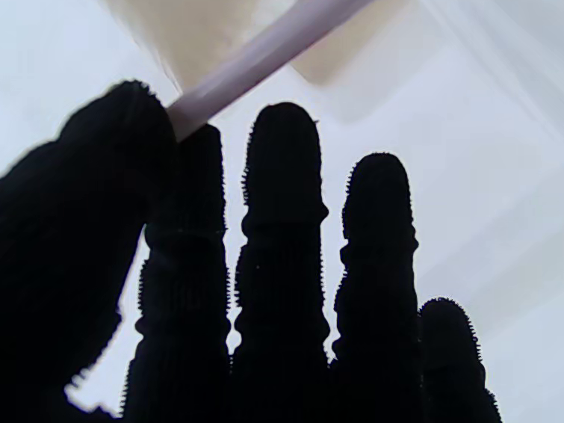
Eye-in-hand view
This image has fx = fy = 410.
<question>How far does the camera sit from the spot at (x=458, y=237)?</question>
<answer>399 mm</answer>
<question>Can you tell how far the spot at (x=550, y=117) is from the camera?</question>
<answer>375 mm</answer>
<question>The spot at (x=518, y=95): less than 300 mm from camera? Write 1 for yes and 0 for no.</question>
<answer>0</answer>
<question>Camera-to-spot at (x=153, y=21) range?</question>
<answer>411 mm</answer>
